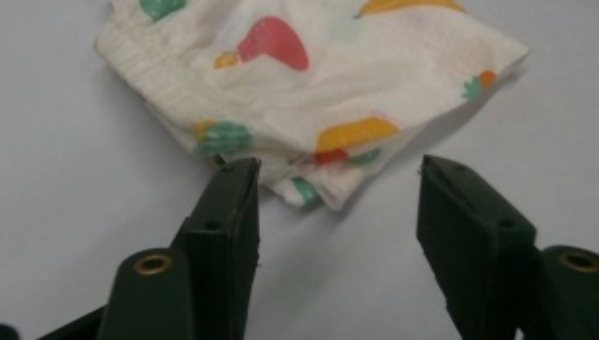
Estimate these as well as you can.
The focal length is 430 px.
[request] what depth is the spot at pixel [356, 225] at
[reply] 5.7 in.
[request] Find the difference in distance from the camera, the spot at pixel [272, 40] versus the spot at pixel [367, 276].
[reply] 1.2 in.
[request] What's the z-distance of the spot at pixel [237, 45] from the camera?
[reply] 6.5 in.
[request] Range to the spot at pixel [159, 296]?
[reply] 2.4 in.
[request] How far from the camera would you say the spot at pixel [356, 67] is?
[reply] 6.6 in.
[request] Tell me how far it is between the spot at pixel [237, 45] and the spot at pixel [367, 276].
[reply] 3.9 in.
